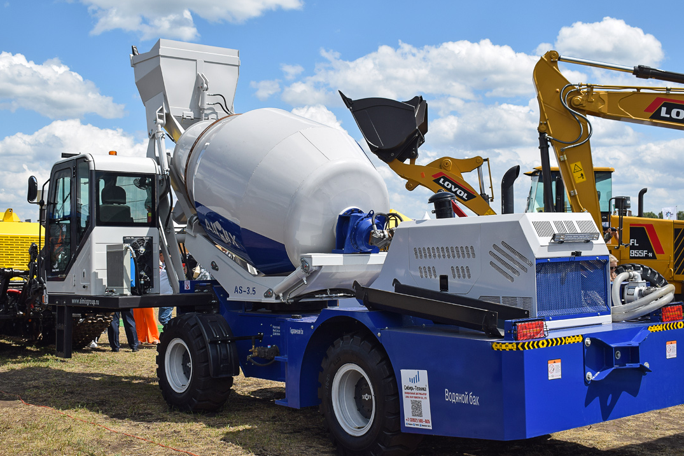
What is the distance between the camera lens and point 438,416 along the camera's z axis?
5417mm

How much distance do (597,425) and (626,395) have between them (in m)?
2.05

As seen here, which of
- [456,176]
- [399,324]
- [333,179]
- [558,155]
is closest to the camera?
[399,324]

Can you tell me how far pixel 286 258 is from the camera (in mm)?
7473

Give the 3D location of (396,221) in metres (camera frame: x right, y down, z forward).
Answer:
(0.60, -0.08, 7.67)

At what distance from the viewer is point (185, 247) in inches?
355

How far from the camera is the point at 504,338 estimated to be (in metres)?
5.04

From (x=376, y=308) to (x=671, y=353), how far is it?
2522 millimetres

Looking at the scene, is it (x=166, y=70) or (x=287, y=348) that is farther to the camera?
(x=166, y=70)

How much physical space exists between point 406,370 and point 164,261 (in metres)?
4.72

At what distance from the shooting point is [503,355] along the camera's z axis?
4.98 meters

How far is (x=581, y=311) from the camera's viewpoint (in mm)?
5811

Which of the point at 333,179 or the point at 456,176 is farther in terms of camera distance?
the point at 456,176

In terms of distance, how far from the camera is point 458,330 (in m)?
5.70

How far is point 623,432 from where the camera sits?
705 cm

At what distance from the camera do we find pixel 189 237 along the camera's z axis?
884cm

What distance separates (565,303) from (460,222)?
1083mm

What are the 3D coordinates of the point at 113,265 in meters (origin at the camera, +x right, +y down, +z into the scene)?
(-2.93, 0.48, 8.91)

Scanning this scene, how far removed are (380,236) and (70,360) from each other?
24.3 ft

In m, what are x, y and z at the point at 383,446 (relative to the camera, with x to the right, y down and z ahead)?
(0.35, 1.81, 5.80)

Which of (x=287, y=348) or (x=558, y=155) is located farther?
(x=558, y=155)

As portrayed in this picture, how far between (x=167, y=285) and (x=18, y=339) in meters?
6.69

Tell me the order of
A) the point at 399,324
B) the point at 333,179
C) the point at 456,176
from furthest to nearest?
the point at 456,176 > the point at 333,179 > the point at 399,324
